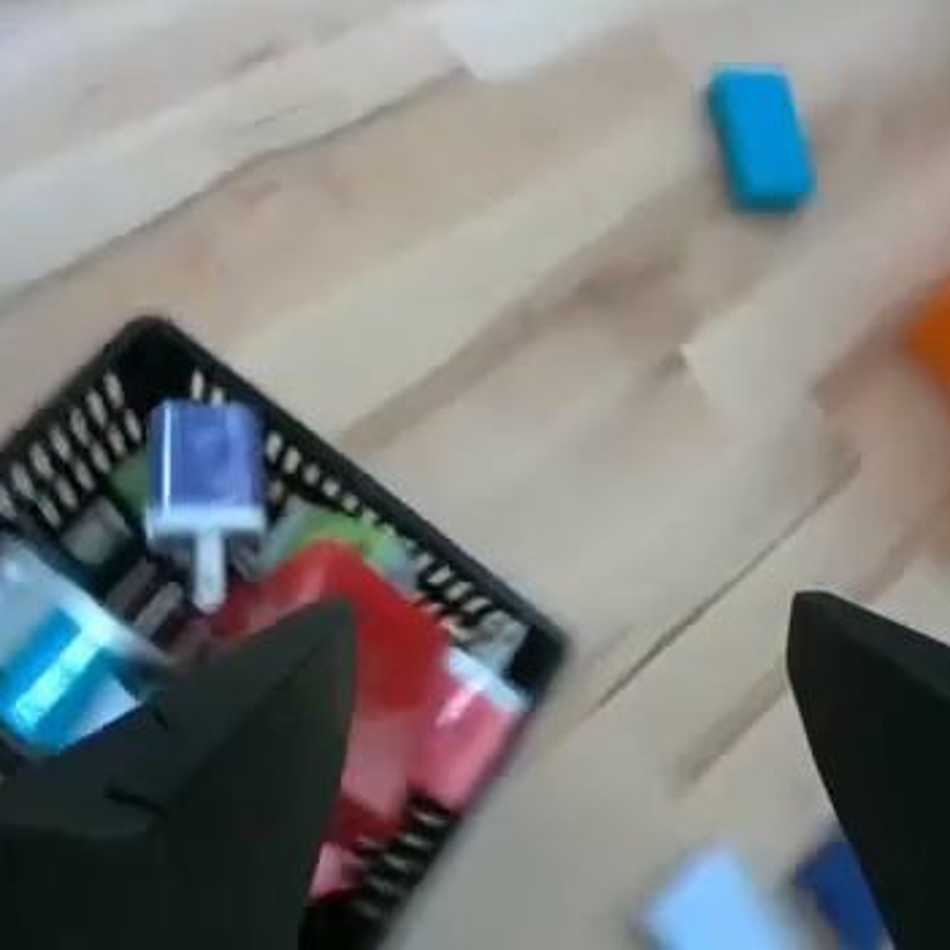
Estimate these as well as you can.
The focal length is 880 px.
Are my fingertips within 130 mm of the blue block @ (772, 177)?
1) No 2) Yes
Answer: 1
